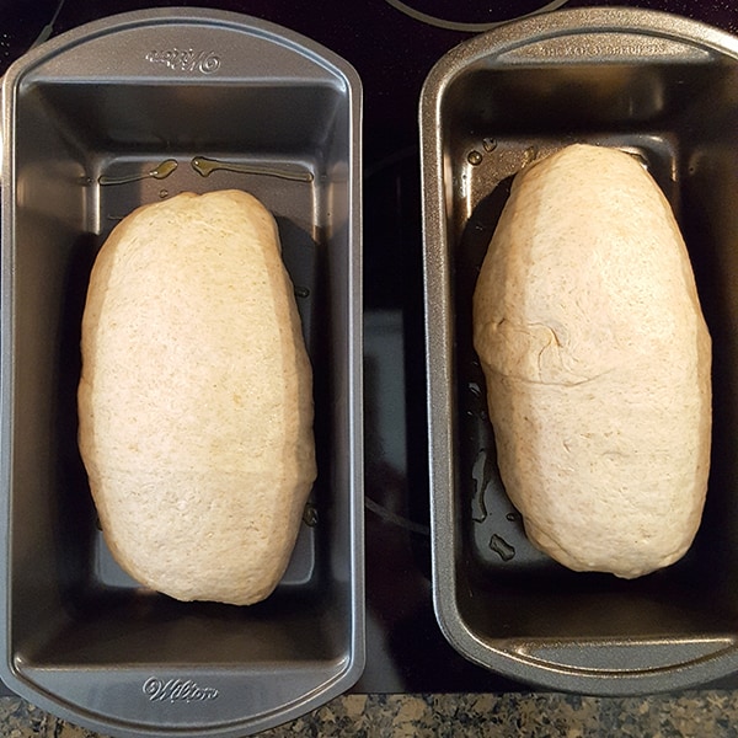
Let me know whether the raw bread dough loaf located at column 595, row 363 is farther from the camera than 70 centimetres. True or false?
=> False
Let me know whether the oil droplet located at column 249, row 169 is farther from the camera than 90 centimetres. True or false?
=> False
Let me know whether the point at column 292, row 57 is farther from the camera than 20 centimetres. True or false?
=> True
